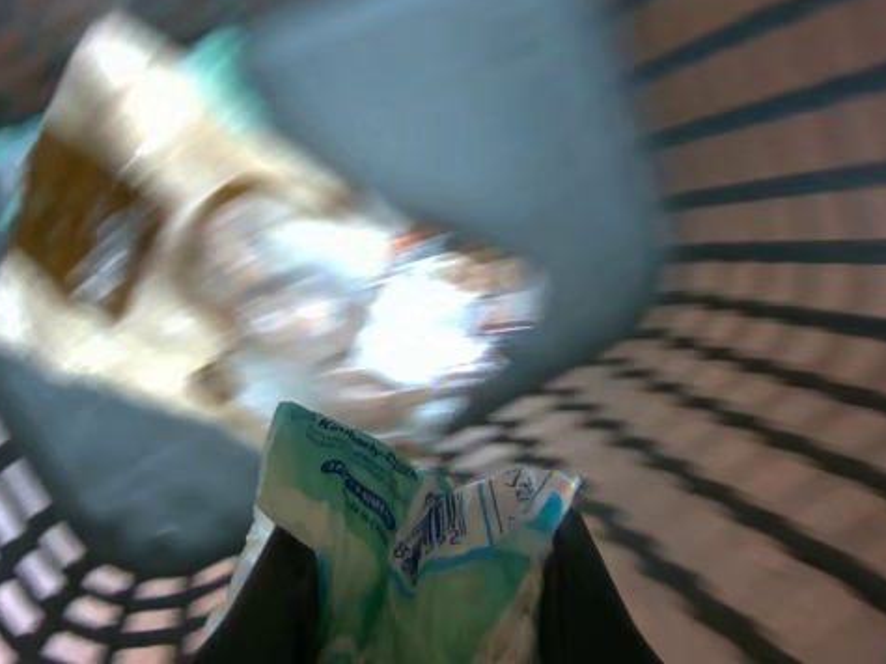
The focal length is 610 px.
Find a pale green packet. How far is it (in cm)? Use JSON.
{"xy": [429, 549], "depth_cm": 7.8}
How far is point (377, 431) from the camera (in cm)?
31.1
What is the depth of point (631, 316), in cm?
35.3
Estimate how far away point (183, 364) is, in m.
0.287
